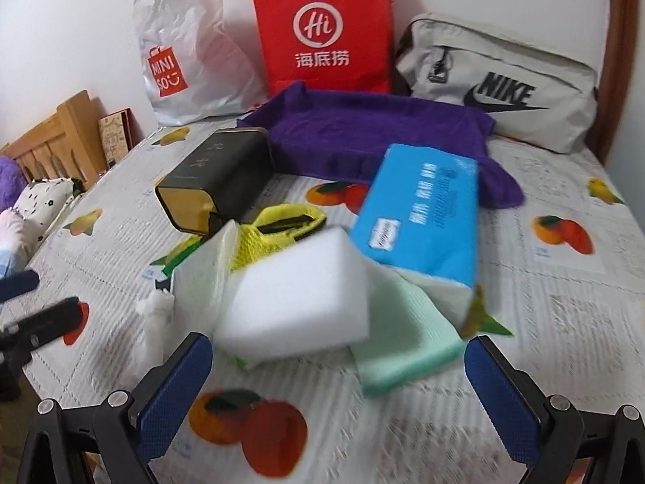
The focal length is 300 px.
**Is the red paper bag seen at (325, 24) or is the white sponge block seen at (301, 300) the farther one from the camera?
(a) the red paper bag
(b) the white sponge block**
a

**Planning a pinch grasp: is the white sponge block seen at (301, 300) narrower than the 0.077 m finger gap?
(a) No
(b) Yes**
b

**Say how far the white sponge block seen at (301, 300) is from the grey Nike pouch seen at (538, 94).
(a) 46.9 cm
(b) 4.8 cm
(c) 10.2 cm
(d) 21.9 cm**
a

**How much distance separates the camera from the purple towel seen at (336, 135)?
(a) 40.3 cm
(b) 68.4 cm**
a

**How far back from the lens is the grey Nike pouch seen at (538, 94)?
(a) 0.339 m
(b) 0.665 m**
a

